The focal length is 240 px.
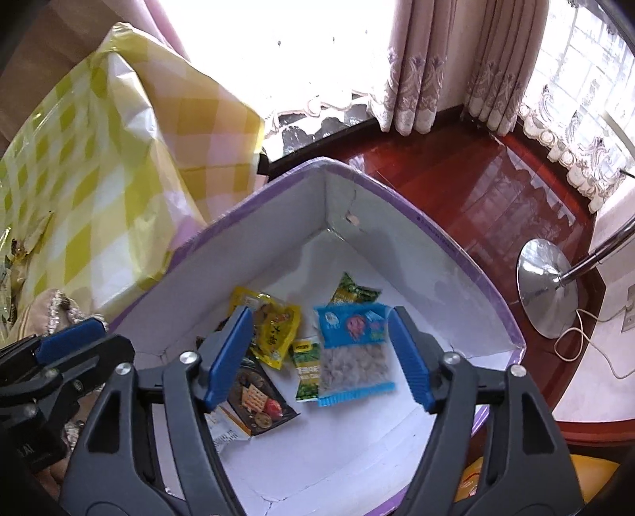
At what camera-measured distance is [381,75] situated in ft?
2.322

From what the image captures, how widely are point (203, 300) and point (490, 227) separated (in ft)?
3.440

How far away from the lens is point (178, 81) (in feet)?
0.716

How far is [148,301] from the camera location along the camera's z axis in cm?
17.2

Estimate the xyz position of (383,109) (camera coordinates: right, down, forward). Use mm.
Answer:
(249, -555, 821)

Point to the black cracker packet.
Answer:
(258, 401)

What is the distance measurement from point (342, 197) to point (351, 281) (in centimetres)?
9.7

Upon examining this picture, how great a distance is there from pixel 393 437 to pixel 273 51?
996 mm

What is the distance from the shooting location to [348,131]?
0.947 meters

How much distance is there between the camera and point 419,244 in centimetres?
20.1

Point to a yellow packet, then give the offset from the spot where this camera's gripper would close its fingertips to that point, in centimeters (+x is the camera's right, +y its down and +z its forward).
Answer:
(274, 325), offset (-4.9, 4.1, 11.7)

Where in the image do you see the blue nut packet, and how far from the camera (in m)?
(353, 353), 0.227 m

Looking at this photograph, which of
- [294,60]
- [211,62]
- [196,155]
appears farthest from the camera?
[294,60]

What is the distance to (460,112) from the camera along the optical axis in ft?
3.520

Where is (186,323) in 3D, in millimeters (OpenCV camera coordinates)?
(-153, 83, 242)

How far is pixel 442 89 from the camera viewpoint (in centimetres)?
81.9

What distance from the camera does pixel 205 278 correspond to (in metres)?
0.217

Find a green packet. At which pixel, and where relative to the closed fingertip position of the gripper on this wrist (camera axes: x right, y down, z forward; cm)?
(307, 366), offset (-1.3, 8.1, 9.9)

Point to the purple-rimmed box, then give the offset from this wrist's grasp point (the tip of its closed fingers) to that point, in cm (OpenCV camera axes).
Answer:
(448, 242), offset (10.0, -4.4, 4.3)

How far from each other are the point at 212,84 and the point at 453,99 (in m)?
1.225

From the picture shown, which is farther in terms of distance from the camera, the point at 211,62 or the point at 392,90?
the point at 392,90
